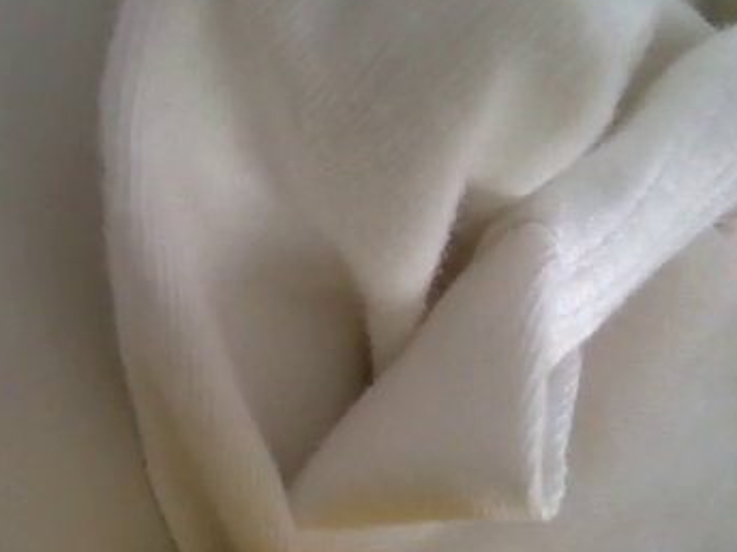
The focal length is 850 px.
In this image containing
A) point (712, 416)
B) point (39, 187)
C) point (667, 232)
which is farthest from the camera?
point (712, 416)

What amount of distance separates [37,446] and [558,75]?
63 mm

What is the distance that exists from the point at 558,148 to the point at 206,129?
0.133 feet

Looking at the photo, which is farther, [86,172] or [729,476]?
[729,476]

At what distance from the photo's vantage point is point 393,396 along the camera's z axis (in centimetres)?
8.7

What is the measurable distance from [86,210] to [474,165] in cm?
4.1

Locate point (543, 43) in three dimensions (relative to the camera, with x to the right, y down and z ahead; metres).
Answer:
(0.017, -0.023, 0.088)

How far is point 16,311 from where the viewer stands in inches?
2.57

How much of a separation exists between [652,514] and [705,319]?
0.106 feet

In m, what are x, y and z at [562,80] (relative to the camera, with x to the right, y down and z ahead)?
(0.020, -0.020, 0.091)

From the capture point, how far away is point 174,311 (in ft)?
0.24

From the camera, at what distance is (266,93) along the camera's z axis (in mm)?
79

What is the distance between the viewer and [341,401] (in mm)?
96

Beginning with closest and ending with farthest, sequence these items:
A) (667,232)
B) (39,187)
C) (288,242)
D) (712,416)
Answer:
(39,187) → (288,242) → (667,232) → (712,416)

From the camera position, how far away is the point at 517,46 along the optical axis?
0.09 metres

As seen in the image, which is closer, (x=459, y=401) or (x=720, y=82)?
(x=459, y=401)

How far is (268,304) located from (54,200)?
26 millimetres

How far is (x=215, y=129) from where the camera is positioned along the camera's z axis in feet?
0.25

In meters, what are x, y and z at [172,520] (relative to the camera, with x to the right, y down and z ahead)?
(-0.019, 0.024, 0.080)

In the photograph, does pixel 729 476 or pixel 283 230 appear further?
pixel 729 476

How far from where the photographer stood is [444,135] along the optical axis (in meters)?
0.09

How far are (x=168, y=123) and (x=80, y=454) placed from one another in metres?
0.03

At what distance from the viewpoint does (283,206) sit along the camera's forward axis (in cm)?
8.4
